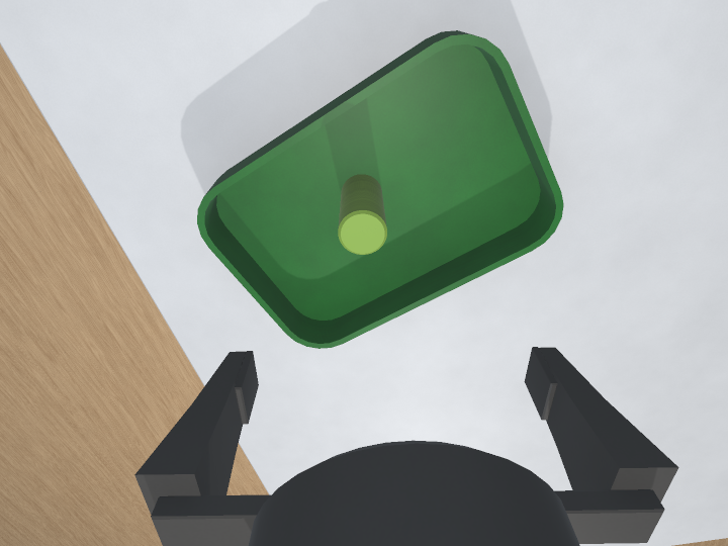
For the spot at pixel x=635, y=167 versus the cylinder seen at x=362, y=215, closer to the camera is the cylinder seen at x=362, y=215.
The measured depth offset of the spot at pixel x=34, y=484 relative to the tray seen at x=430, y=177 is 166 cm.
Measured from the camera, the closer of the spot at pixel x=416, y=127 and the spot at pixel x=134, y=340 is the spot at pixel x=416, y=127.
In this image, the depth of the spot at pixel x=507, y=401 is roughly 38 cm.
